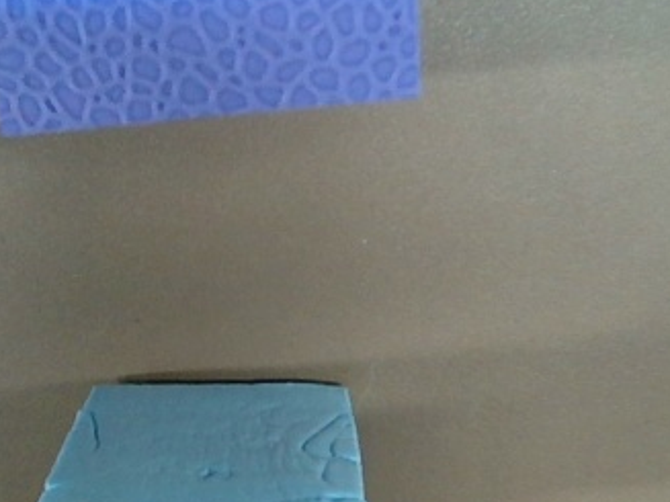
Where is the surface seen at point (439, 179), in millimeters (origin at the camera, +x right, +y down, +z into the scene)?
(22, -15, 178)

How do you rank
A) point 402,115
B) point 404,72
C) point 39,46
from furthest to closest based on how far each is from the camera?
1. point 402,115
2. point 404,72
3. point 39,46

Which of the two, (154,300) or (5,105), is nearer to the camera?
(5,105)

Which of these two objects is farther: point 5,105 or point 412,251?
point 412,251

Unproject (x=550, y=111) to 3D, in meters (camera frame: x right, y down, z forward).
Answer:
(0.045, -0.029, 0.174)

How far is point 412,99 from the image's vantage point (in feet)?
0.565

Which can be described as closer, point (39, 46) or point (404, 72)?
point (39, 46)

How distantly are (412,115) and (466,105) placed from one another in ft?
0.037

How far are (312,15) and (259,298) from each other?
0.245ft

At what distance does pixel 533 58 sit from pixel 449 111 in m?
0.020

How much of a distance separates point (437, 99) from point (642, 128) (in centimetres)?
4.4

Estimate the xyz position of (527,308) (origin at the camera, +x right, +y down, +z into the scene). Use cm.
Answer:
(4.4, 1.4, 18.8)

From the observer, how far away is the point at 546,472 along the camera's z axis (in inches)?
7.93

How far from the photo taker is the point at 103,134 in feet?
0.565

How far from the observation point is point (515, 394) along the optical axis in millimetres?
194

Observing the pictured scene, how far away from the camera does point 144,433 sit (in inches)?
6.05

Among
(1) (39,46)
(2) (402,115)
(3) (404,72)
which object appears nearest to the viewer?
(1) (39,46)

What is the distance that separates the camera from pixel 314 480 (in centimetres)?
14.1

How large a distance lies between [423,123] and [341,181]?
0.070ft

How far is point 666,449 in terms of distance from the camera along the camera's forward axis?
0.657 feet

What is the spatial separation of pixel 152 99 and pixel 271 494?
71mm

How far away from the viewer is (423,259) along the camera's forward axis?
0.601 feet

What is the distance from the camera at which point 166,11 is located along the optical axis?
12.6cm
